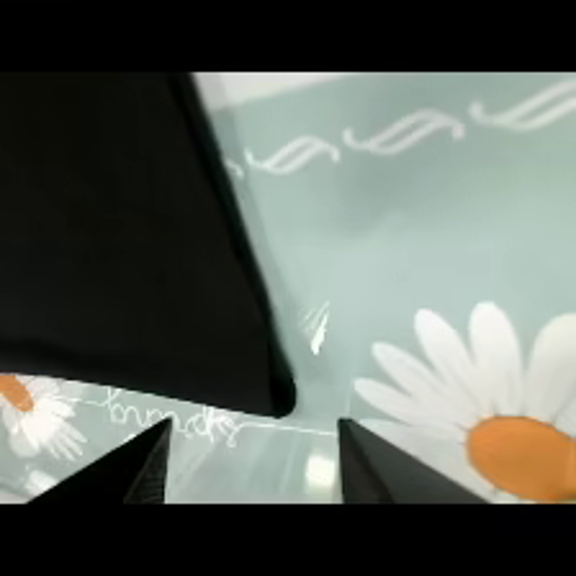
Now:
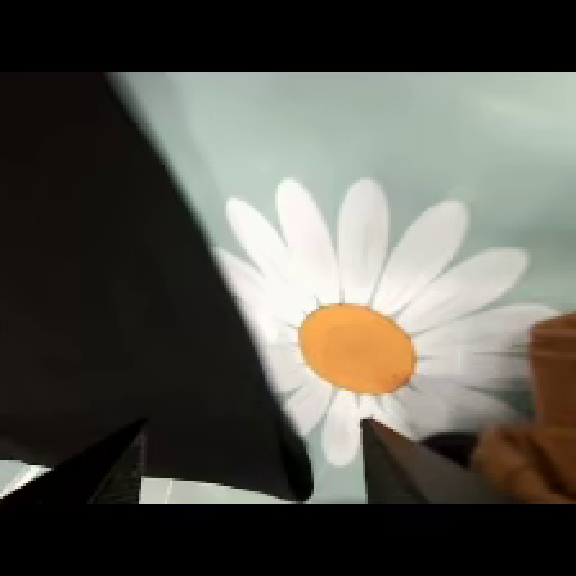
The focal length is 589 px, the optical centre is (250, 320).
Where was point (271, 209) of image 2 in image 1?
[462, 324]
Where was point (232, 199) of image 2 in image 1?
[423, 309]
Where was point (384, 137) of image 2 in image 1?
out of view
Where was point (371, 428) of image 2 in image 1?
on the gripper
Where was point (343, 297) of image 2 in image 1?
[524, 411]
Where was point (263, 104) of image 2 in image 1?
[476, 235]
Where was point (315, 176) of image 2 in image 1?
[518, 303]
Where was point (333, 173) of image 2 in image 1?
[538, 303]
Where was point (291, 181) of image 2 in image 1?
[491, 304]
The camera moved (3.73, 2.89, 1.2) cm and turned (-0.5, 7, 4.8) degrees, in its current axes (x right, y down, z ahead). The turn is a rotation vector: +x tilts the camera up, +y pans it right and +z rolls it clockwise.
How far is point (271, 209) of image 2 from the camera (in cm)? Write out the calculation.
Same point in image 1: (462, 324)
Lens distortion: small
Without the rotation = (462, 324) rotated by (0.5, -7, -4.8) degrees = (383, 305)
Shift in x = 383 - 271 = 112 px
Pixels from centre = 383 - 250 = 133 px
Depth = (focal length * move right - pixels from centre * move ahead) / shift = (589 * 3.73 - 133 * 1.2) / 112 = (2196.97 - 159.6) / 112 = 2037.37 / 112 = 18.2 cm
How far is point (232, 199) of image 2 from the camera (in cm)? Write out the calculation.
Same point in image 1: (423, 309)
Lens distortion: small
Without the rotation = (423, 309) rotated by (0.5, -7, -4.8) degrees = (346, 293)
Shift in x = 346 - 232 = 114 px
Pixels from centre = 346 - 250 = 96 px
Depth = (focal length * move right - pixels from centre * move ahead) / shift = (589 * 3.73 - 96 * 1.2) / 114 = (2196.97 - 115.2) / 114 = 2081.77 / 114 = 18.3 cm
